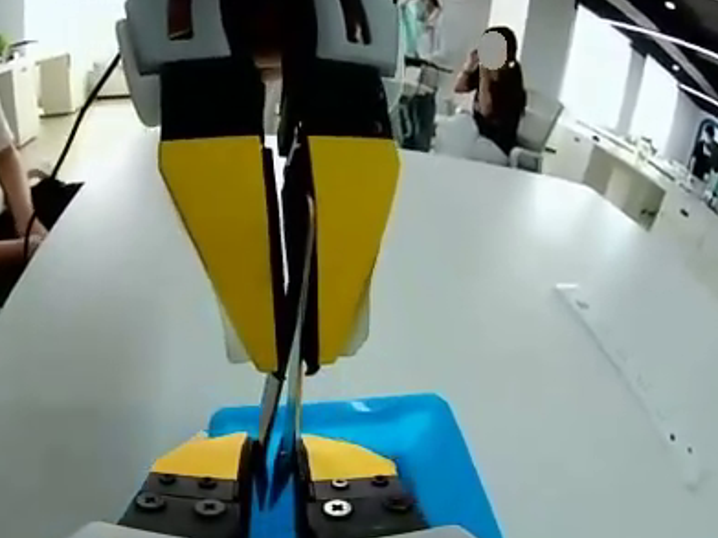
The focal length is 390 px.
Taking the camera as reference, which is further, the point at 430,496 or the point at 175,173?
the point at 430,496

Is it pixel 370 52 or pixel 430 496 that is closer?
pixel 370 52

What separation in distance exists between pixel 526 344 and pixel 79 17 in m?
4.654

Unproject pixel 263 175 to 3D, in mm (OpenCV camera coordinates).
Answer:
(-18, -18, 70)

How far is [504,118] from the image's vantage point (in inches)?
76.09

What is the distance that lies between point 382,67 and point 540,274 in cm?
43.6

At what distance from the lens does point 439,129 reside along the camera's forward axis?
2127mm

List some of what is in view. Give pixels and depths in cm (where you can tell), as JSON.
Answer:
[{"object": "tweezers", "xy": [278, 410]}, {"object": "blue container", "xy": [419, 456], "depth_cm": 19.9}]

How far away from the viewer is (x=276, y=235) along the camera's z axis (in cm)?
7.2

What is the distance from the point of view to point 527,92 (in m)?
2.030

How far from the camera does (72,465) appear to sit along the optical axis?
15.0 centimetres

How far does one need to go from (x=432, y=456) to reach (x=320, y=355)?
15.1 centimetres

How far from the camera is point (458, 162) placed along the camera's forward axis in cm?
79.1

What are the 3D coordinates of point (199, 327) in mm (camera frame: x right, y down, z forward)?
(-115, 44, 265)

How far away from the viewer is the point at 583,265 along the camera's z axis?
1.695 feet

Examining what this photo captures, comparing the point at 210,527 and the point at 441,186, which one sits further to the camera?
the point at 441,186

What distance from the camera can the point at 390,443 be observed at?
203 mm

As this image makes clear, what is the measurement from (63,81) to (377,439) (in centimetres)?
416.2
